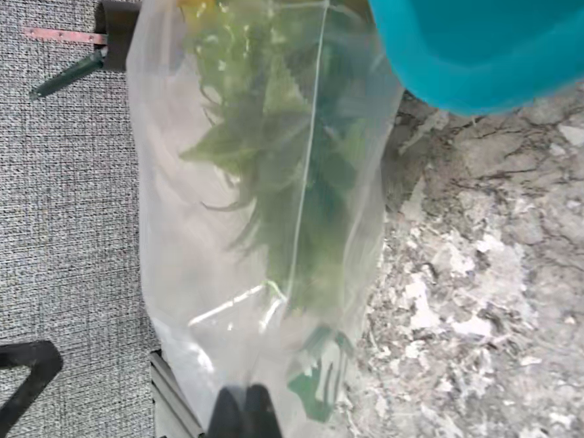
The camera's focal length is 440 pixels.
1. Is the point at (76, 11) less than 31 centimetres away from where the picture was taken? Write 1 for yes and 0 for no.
0
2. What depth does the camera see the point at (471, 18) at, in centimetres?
13.3 centimetres
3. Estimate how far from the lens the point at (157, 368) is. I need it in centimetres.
74.2 centimetres
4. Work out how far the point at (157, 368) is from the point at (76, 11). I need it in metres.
0.558 metres
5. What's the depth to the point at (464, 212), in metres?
0.249 metres
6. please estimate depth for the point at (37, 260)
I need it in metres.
0.647 metres
